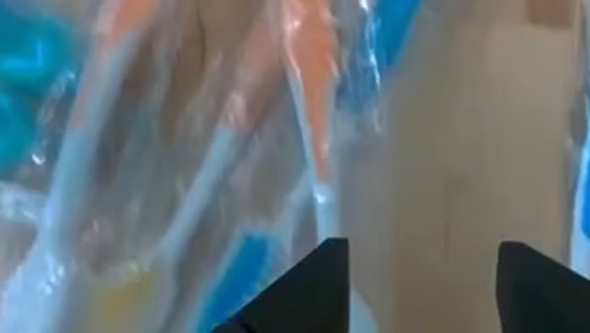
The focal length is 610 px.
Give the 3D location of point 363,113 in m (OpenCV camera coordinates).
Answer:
(0.017, -0.013, 0.149)

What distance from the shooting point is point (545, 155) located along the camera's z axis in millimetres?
145

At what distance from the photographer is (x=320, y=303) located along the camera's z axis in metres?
0.079

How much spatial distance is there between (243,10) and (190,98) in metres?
0.026

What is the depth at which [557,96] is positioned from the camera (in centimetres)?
14.8

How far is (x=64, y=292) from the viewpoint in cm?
13.9

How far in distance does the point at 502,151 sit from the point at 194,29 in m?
0.082

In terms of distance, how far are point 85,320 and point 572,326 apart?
0.106m

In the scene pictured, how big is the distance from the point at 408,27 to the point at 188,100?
0.058 meters

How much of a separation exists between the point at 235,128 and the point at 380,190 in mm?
38

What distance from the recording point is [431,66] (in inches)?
5.96

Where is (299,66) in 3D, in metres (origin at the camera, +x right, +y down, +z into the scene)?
(0.002, -0.023, 0.144)

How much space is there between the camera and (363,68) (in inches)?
5.93

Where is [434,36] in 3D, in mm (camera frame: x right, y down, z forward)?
(36, -33, 153)

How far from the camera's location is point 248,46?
6.00 inches

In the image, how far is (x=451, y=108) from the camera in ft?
0.489

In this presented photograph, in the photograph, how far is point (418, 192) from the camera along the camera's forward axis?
14.5 cm
